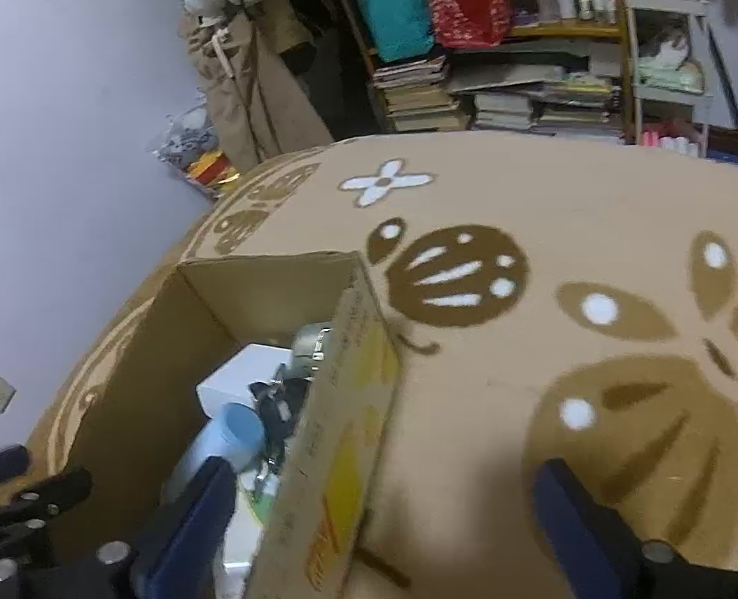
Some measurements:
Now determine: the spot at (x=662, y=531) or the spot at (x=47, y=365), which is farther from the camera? the spot at (x=47, y=365)
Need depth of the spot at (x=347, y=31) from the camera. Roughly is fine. ~1.10 metres
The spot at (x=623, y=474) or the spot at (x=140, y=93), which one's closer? the spot at (x=623, y=474)
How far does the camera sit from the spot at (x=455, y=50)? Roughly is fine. ~1.04 metres
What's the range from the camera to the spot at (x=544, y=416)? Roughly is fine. ~0.25 metres
